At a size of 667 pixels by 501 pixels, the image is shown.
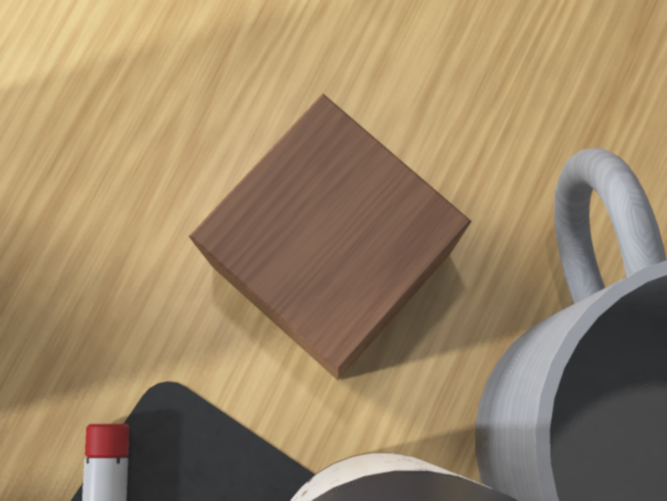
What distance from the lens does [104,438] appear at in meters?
0.291

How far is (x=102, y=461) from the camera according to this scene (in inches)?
11.42

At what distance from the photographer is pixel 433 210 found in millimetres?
262

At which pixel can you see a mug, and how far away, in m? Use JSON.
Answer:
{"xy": [600, 371], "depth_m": 0.303}

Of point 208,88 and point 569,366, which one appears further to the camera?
point 208,88

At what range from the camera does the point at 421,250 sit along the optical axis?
10.24 inches

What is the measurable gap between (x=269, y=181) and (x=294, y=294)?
1.22 inches

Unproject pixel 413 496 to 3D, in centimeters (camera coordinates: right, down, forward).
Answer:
(1.2, 3.8, 15.2)

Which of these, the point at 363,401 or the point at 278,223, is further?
the point at 363,401

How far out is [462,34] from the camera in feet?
1.072

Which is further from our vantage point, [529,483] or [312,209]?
[312,209]

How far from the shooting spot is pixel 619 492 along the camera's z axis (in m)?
0.297

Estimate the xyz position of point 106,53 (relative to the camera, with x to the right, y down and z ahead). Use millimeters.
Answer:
(-75, -65, 326)

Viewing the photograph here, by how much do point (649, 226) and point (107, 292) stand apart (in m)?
0.167

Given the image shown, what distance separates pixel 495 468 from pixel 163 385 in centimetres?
10.5

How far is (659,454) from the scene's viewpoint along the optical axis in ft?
0.981

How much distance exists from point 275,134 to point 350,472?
0.143m

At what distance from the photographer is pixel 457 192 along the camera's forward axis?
317mm
